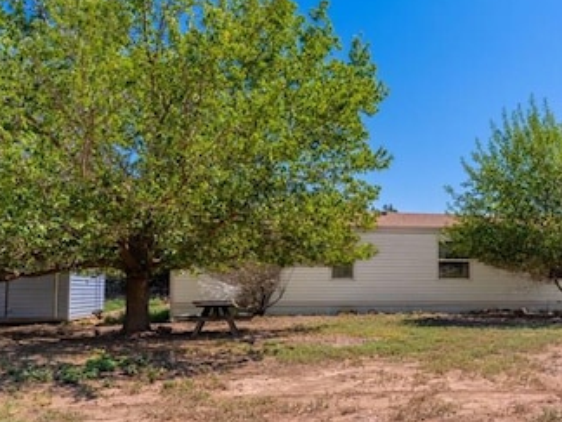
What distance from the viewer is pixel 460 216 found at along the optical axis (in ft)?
49.5

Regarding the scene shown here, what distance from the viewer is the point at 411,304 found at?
54.2ft

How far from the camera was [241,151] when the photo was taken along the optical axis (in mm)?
8390

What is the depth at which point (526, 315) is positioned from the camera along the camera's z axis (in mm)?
15230

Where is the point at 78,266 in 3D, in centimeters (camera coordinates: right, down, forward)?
(-341, 99, 1047)

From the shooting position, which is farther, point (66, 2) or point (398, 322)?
point (398, 322)

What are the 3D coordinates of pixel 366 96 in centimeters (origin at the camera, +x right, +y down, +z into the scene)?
(154, -199, 990)

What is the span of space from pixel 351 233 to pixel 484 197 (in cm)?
496

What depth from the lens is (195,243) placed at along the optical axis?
9.66m

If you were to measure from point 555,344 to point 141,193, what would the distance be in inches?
277

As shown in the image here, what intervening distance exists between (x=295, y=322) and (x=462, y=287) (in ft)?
19.1

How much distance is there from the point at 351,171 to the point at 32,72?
5.11 m

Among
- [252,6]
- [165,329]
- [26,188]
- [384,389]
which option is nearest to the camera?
[384,389]

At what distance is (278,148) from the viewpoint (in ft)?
28.7

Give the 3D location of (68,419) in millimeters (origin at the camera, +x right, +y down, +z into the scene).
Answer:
(-1835, 1851, 5265)

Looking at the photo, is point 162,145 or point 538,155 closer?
point 162,145

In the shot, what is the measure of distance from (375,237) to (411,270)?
1.52 meters

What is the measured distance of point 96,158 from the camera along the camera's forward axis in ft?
28.3

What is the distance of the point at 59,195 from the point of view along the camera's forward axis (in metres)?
7.90

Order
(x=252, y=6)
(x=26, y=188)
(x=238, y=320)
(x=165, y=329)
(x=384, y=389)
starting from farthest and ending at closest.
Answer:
(x=238, y=320) > (x=165, y=329) > (x=252, y=6) > (x=26, y=188) > (x=384, y=389)

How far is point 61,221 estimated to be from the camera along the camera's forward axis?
7912 millimetres

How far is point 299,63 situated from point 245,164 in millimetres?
2069

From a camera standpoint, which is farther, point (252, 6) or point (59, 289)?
point (59, 289)
